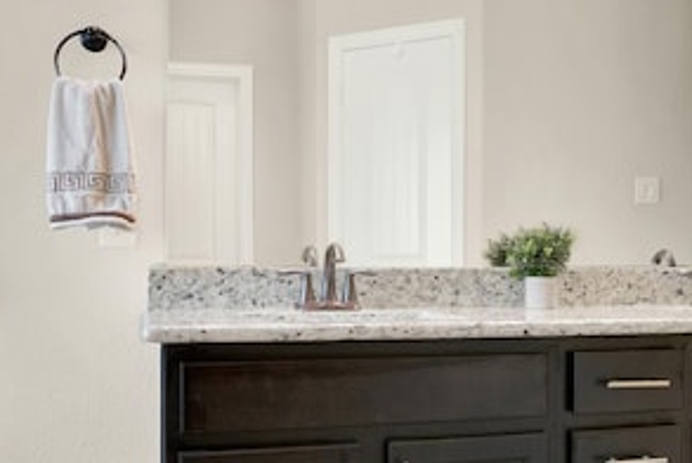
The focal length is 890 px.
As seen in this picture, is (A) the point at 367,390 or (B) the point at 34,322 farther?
(B) the point at 34,322

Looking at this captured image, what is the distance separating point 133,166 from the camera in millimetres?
2187

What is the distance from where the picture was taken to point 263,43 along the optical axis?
2399mm

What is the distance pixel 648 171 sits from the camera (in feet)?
8.52

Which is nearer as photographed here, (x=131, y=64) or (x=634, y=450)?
(x=634, y=450)

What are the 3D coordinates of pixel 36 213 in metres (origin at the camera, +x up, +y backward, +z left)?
(0.04, -2.20, 0.73)

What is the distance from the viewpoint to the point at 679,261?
2593mm

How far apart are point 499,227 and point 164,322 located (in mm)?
1016

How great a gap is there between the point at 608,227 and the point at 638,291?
0.69 feet

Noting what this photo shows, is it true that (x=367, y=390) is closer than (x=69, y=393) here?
Yes

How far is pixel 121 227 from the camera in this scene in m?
2.13

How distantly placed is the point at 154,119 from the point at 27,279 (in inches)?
19.4

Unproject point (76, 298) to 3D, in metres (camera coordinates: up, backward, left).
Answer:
(-0.16, -2.21, 0.64)

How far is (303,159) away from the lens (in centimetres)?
240

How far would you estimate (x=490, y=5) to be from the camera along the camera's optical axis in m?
2.54

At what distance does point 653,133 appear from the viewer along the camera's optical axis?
8.57 feet

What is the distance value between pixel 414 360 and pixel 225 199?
2.52ft

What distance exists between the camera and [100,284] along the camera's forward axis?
2.22m

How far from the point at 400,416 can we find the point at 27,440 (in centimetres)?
95

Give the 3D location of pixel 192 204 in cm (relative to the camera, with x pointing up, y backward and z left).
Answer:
(7, -231, 38)

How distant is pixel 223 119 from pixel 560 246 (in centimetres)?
96
